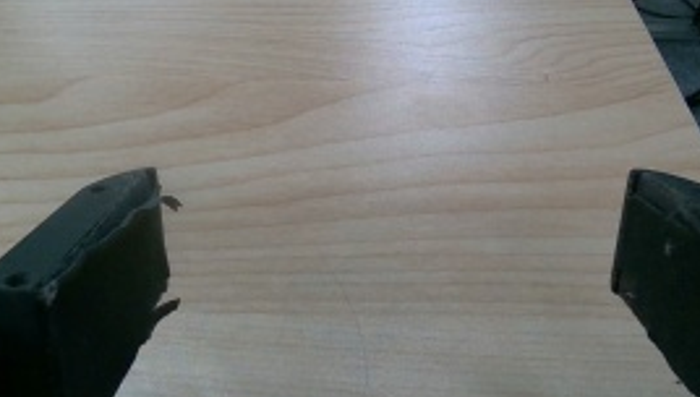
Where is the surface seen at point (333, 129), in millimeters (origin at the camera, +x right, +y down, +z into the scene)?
(-5, -21, 172)

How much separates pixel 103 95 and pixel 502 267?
0.445 feet

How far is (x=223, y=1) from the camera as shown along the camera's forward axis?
22.0 centimetres

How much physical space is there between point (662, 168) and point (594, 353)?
6.6 centimetres

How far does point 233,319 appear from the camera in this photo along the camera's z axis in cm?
13.2

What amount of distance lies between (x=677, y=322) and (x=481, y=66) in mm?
127

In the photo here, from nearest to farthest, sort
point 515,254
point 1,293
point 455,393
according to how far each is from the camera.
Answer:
point 1,293
point 455,393
point 515,254

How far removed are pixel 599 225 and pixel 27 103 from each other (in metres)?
0.18

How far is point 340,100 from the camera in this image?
7.12 inches

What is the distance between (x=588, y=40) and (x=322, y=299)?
0.14 meters

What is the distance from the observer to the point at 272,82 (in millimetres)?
187

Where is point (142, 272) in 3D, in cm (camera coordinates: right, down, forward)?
(-3.1, 1.1, 8.6)

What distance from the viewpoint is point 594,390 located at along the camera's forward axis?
0.12 meters

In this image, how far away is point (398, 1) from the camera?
0.715ft

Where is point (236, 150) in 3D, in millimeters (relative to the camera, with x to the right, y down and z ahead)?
(-34, -14, 167)

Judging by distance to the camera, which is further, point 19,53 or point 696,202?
point 19,53

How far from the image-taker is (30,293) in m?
0.06

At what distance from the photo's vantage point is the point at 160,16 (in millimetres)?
213

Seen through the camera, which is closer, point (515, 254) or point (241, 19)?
point (515, 254)

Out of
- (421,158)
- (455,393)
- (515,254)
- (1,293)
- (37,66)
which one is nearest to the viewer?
(1,293)

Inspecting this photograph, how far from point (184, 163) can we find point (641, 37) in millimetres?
165

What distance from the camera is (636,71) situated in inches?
7.43

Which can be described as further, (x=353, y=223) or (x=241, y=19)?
(x=241, y=19)
